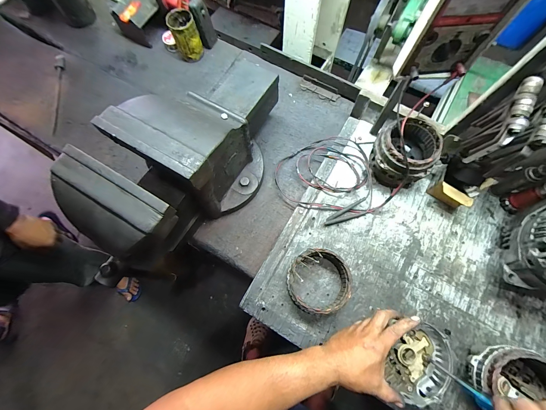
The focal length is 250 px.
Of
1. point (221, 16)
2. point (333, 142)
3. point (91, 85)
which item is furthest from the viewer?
point (221, 16)

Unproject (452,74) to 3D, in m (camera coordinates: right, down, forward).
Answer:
(0.305, -0.222, 0.424)

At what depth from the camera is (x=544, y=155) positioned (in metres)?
0.499

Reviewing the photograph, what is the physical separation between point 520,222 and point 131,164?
0.900m

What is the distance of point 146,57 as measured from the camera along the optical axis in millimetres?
796

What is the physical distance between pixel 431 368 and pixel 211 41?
3.289 feet

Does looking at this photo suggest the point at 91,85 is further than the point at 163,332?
No

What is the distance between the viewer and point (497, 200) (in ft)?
2.019

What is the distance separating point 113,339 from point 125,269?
1.076 metres

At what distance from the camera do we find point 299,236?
590mm

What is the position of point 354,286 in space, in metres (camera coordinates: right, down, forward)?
(0.180, 0.179, 0.551)

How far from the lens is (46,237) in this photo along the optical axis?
70.7 centimetres

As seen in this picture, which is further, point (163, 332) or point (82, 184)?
point (163, 332)

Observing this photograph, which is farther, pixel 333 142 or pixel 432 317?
pixel 333 142

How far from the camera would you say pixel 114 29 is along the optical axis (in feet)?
2.732

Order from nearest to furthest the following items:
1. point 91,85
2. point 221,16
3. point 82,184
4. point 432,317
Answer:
point 82,184, point 432,317, point 91,85, point 221,16

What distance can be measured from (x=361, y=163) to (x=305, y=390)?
1.659ft

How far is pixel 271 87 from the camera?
1.967ft

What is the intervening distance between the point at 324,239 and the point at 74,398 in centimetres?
143.0

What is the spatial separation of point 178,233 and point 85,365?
1223 mm

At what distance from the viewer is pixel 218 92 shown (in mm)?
574

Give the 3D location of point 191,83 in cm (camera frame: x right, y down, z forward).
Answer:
(-25.3, -37.6, 77.2)

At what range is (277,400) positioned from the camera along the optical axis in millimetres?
370
